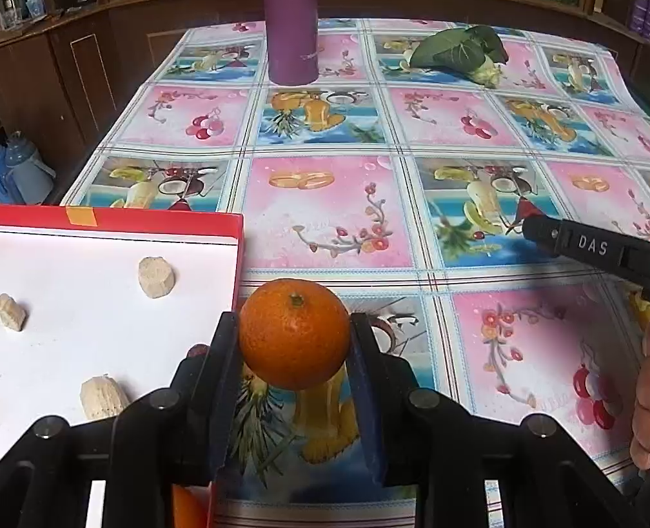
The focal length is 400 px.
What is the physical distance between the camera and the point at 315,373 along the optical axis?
108mm

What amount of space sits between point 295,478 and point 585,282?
0.796 ft

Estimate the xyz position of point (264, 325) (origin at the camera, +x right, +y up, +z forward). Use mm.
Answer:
(-16, -16, 104)

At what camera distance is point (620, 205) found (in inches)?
12.34

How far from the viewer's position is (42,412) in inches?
6.89

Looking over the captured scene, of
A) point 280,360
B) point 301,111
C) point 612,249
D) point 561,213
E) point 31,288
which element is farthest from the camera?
point 301,111

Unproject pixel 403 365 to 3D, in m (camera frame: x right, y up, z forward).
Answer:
(0.020, -0.026, 0.097)

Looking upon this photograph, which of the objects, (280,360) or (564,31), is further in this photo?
(564,31)

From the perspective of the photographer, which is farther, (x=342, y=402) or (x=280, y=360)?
(x=342, y=402)

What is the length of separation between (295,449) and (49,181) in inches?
64.08

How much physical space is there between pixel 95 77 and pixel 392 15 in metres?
1.103

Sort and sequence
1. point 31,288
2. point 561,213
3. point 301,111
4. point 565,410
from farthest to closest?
point 301,111, point 561,213, point 31,288, point 565,410

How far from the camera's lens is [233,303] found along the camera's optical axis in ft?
0.755

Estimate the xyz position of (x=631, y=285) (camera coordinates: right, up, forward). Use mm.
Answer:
(250, -25, 253)

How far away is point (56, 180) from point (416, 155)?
5.527 ft

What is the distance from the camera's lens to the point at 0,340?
7.76 inches

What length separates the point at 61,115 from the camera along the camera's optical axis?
1206 mm

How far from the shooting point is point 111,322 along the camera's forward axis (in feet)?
0.728

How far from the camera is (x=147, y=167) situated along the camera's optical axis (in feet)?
1.094

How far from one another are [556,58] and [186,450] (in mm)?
703

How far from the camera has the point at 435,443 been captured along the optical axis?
70 millimetres

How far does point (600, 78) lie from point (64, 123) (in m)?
1.684
